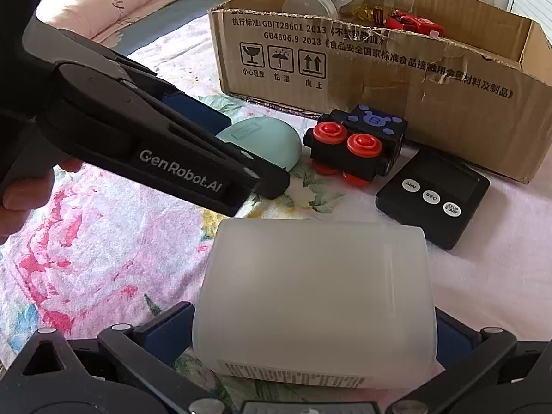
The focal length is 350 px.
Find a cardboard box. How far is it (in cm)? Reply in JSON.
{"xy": [483, 94], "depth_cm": 17.3}
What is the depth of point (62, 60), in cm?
8.7
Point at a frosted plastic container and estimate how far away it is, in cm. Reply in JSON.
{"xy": [312, 302], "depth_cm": 10.5}
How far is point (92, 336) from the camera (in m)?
0.141
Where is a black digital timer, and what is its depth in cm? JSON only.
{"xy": [435, 194], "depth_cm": 19.2}
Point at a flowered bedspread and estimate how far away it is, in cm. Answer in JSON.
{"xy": [550, 252], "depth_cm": 17.5}
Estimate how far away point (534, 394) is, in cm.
5.3
